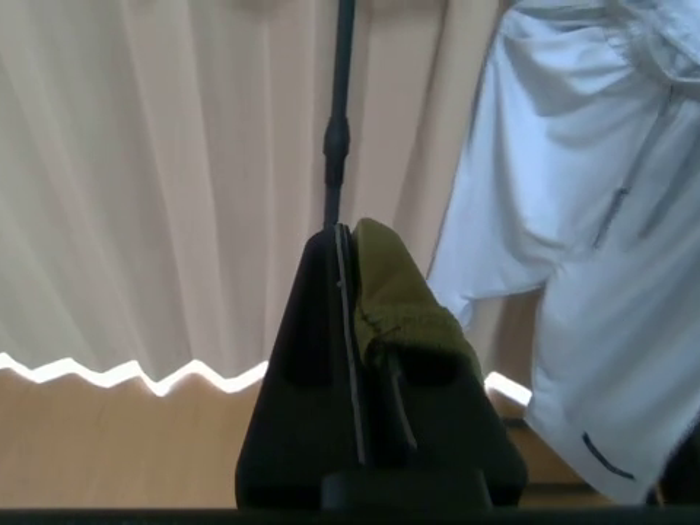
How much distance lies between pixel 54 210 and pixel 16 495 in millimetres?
675

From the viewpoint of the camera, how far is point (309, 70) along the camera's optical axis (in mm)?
696

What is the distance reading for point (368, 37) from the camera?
743mm

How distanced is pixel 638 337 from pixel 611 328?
0.036 metres

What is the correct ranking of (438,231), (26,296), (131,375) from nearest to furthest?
(438,231)
(26,296)
(131,375)

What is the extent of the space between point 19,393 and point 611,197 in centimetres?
142.1

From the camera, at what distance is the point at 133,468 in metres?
1.095

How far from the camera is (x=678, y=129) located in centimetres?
58.3

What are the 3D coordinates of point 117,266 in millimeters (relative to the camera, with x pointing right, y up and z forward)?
(-486, -7, 967)

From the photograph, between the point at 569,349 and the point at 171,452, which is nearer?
the point at 569,349

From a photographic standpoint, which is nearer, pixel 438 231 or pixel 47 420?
pixel 438 231

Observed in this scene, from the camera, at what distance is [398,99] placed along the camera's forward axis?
0.809 m

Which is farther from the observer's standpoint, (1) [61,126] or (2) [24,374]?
(2) [24,374]

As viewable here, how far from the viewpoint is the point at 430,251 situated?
2.952 ft

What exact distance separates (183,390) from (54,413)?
328 millimetres

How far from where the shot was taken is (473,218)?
0.849 m

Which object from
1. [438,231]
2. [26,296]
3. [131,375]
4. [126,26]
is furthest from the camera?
[131,375]

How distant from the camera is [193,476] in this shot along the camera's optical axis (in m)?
1.094

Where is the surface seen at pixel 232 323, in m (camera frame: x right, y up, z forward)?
(-0.273, -0.140, 1.099)

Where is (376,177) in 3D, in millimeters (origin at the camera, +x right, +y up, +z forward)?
(50, 163, 914)

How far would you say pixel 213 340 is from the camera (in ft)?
3.818

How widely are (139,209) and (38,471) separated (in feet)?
2.300

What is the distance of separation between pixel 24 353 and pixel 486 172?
1226 mm
